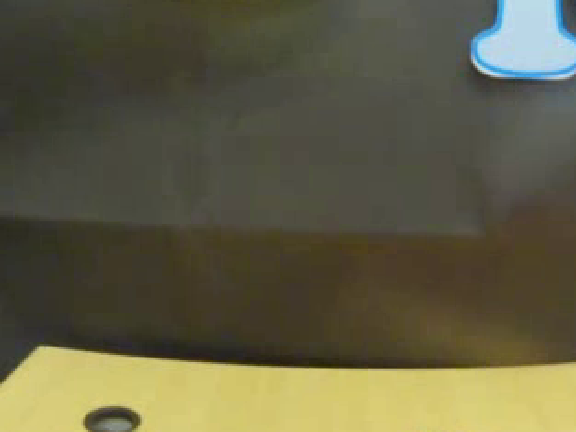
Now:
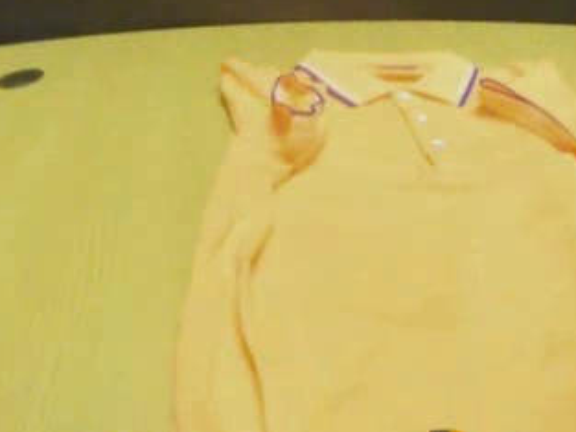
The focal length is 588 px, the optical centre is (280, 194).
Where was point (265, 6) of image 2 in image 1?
[404, 350]
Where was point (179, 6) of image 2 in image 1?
[305, 342]
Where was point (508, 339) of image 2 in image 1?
out of view
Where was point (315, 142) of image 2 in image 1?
out of view
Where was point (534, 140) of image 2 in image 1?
out of view
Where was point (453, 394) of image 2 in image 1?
out of view
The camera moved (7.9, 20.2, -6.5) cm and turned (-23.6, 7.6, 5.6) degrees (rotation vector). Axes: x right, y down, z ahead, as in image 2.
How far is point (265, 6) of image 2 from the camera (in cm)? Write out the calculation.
Same point in image 1: (404, 350)
Lens distortion: too large to triangulate
Estimated depth ≈ 75.8 cm
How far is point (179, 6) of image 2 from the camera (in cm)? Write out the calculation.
Same point in image 1: (305, 342)
Lens distortion: too large to triangulate
Estimated depth ≈ 75.1 cm
